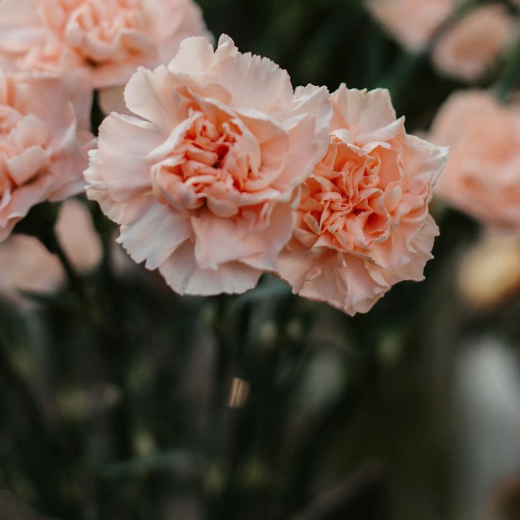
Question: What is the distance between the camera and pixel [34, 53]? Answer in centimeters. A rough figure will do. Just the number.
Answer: 48

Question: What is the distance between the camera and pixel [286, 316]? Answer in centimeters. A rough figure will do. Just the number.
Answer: 52

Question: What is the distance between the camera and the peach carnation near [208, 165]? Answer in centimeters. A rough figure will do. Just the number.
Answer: 44

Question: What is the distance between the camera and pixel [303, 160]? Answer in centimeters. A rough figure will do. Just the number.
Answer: 44

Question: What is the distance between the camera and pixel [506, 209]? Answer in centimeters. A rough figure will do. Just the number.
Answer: 53

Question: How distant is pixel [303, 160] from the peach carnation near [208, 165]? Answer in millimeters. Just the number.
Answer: 27

